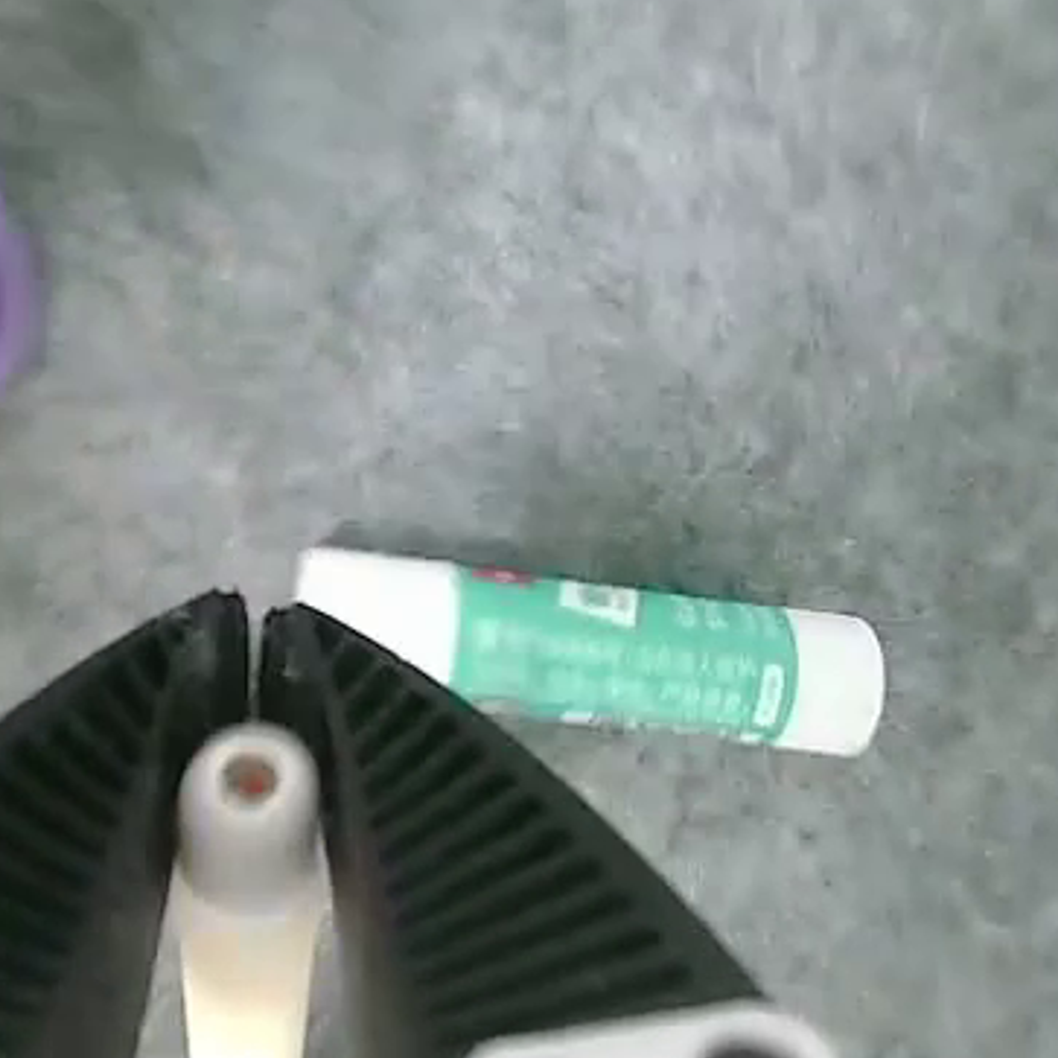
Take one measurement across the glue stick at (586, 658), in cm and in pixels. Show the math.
Physical size ≈ 2.0 cm
Endpoints: (578, 725), (597, 583)
Apparent size = √((597 - 578)² + (725 - 583)²) = 143 px
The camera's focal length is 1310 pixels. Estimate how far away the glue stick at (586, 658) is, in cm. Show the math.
Depth = focal length · physical size / apparent size = 1310 · 2.0 / 143 = 18.3 cm
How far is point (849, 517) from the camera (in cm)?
20.2
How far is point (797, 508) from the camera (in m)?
0.201
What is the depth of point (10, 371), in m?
0.190
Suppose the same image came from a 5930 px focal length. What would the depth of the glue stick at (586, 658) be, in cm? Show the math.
Depth = focal length · physical size / apparent size = 5930 · 2.0 / 143 = 82.9 cm
